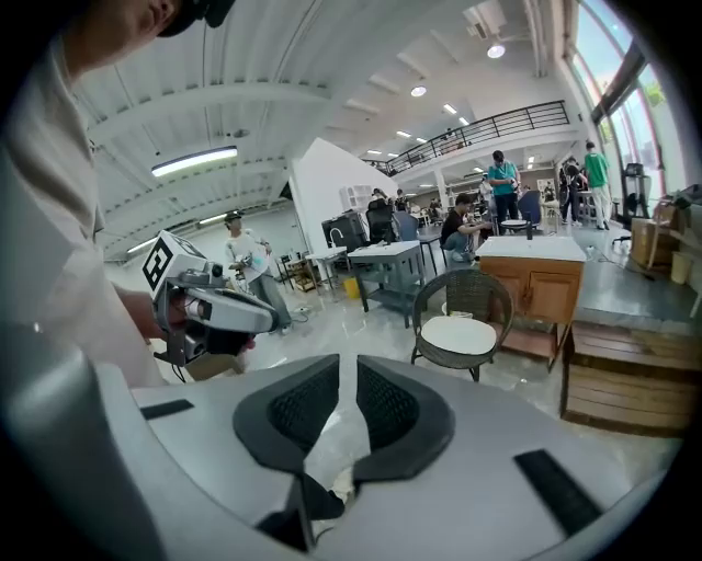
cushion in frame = yep
